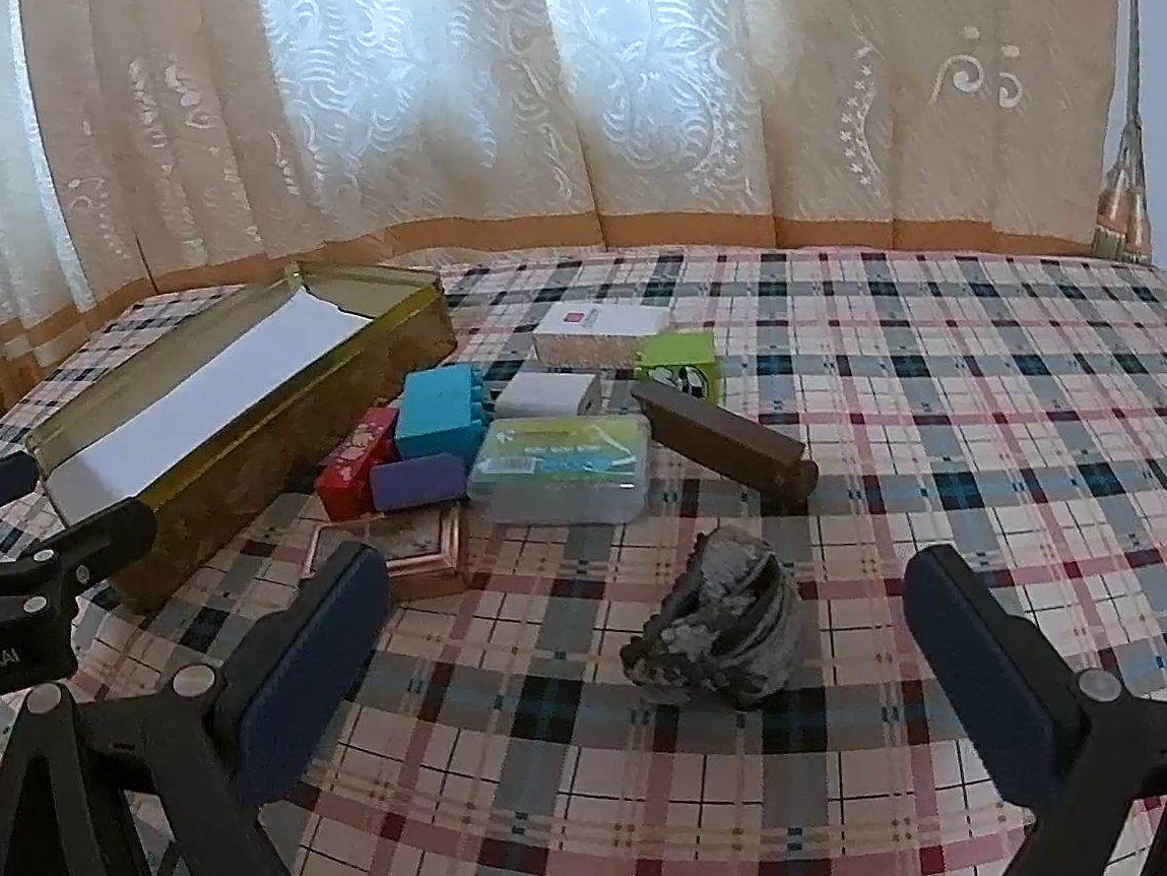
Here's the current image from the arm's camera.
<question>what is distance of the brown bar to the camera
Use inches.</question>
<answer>approximately 10.9 in</answer>
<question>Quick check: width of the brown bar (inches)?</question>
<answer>approximately 1.1 in</answer>
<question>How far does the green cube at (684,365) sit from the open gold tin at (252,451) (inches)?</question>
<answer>approximately 9.1 in</answer>
